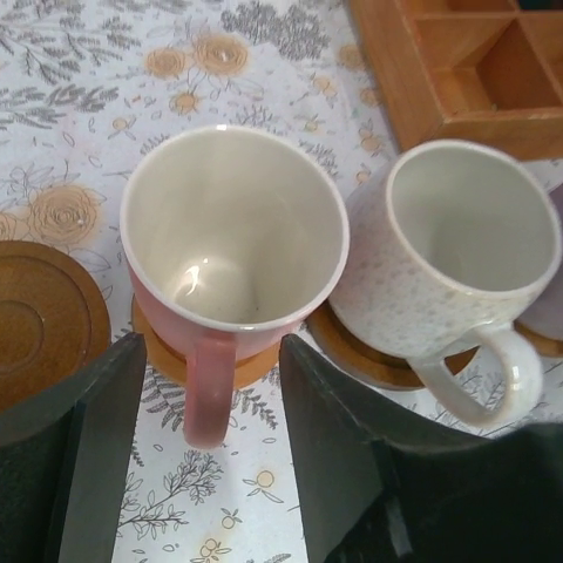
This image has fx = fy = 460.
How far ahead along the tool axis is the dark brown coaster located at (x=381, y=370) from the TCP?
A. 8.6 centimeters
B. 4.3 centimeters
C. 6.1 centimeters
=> B
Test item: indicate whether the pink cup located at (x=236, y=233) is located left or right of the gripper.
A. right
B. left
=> A
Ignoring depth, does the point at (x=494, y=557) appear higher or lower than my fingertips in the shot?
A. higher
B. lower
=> B
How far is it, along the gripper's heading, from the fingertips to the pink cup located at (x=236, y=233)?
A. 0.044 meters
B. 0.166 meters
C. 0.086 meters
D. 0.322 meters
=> C
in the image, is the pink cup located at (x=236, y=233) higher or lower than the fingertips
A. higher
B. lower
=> A
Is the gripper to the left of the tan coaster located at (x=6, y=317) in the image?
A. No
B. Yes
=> A
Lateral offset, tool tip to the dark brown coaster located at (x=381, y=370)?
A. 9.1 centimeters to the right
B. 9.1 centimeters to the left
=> A
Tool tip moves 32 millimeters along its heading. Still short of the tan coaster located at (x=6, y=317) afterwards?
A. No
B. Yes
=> B
